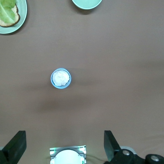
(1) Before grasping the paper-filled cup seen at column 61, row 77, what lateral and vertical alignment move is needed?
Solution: Left 0.040 m, up 0.051 m
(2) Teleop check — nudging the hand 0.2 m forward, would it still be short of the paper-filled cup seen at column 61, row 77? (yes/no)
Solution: Yes
